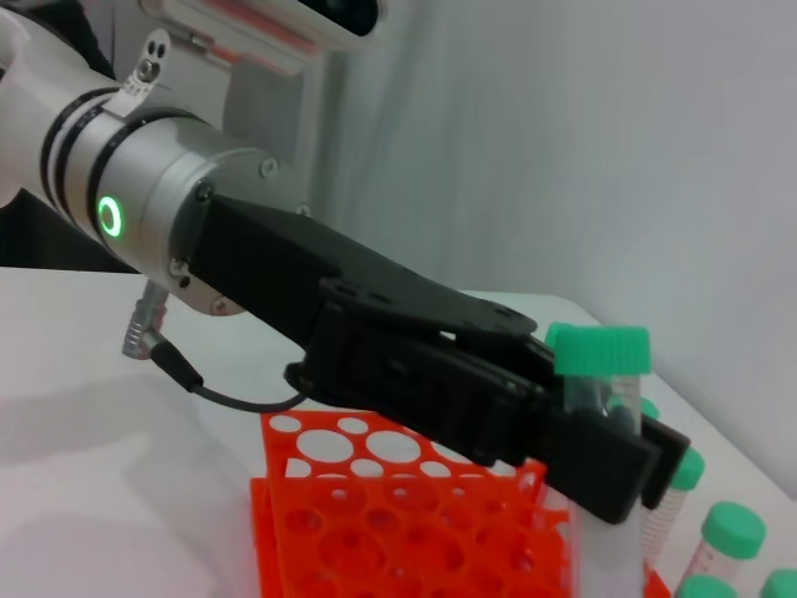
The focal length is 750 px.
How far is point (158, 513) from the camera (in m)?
0.382
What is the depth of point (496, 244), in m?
0.884
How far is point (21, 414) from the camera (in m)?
0.428
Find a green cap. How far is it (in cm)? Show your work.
Location: (735, 530)
Edge pixels: (723, 552), (745, 508)
Apparent size = √((745 - 723)² + (552 - 508)²) = 49 px
True size ≈ 1.9 cm
Depth = focal length · true size / apparent size = 750 · 1.9 / 49 = 29.1 cm
